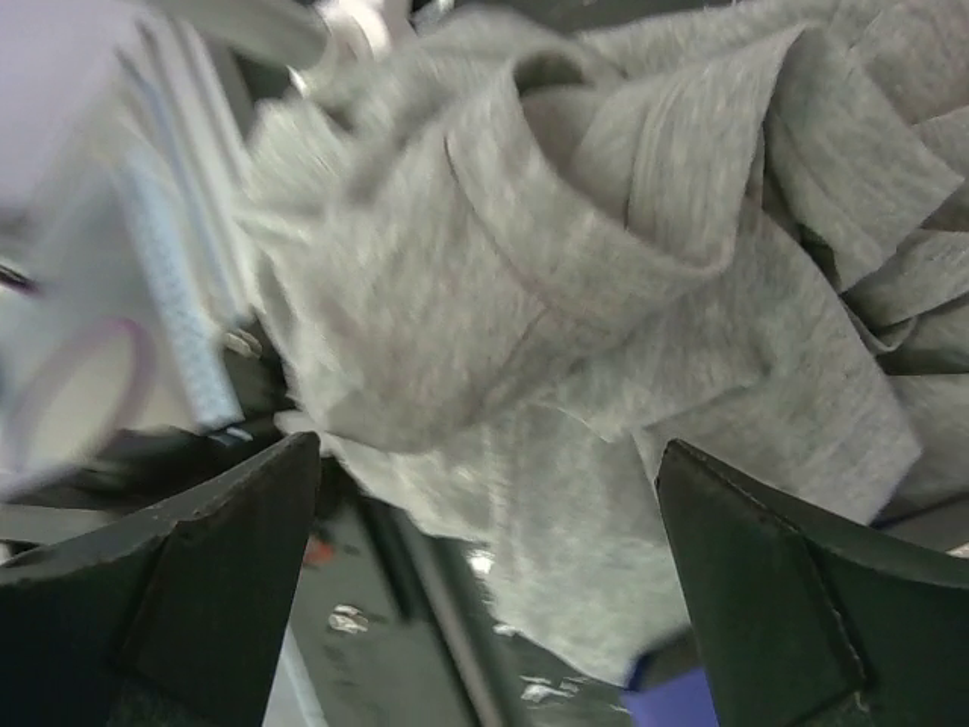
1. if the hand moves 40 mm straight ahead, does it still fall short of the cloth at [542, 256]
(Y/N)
N
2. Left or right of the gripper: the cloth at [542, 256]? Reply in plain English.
Relative to the gripper, the cloth at [542, 256] is on the right.
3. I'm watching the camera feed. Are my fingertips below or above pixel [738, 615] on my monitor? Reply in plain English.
In the picture, the fingertips are above pixel [738, 615].
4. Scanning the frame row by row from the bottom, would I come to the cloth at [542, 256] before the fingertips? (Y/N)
N.
